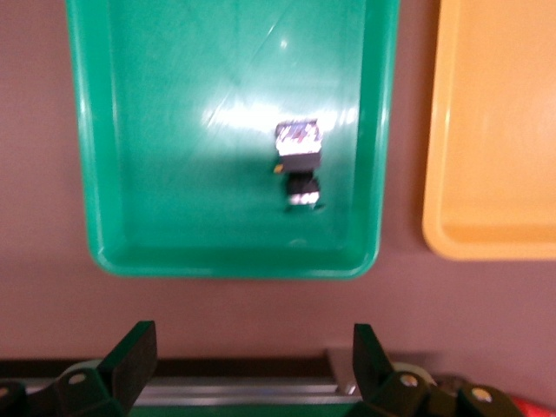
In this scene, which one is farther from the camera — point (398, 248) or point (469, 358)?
point (469, 358)

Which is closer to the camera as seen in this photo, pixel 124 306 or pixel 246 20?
pixel 246 20

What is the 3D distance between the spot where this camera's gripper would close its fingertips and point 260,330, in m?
0.181

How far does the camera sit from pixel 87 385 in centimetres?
10.2

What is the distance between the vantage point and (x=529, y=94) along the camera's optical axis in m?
0.293

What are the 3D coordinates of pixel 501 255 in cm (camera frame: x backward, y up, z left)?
(-30.0, -4.1, -19.9)

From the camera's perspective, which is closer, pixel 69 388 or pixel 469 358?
pixel 69 388

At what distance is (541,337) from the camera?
0.342 meters

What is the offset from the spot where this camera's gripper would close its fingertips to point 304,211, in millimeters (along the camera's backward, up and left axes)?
(-145, 58, -33)

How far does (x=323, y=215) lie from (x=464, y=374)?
231mm

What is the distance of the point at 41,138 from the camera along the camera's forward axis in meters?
0.293

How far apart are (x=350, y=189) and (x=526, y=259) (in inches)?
7.46

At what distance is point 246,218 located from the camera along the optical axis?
1.015ft

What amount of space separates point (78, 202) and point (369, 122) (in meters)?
0.269

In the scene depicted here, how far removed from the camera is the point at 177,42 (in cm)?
27.9

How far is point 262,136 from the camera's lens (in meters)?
0.296

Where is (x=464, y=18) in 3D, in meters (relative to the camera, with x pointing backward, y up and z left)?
(-0.280, 0.161, -0.155)

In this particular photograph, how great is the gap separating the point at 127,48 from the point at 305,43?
0.489 ft

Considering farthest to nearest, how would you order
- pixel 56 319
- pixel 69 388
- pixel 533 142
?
1. pixel 56 319
2. pixel 533 142
3. pixel 69 388

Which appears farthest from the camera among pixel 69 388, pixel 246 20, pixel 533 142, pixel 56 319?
pixel 56 319

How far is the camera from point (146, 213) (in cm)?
30.7

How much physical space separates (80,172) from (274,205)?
17.7cm

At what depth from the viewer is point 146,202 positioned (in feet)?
1.001

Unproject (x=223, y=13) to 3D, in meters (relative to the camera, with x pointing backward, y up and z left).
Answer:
(-0.275, 0.162, 0.047)

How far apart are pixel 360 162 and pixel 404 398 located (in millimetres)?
225

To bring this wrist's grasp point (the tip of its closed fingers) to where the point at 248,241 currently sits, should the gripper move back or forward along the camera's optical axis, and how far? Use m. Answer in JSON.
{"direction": "forward", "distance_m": 0.149}

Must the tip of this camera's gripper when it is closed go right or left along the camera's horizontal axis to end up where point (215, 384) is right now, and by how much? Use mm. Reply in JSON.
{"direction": "left", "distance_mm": 45}
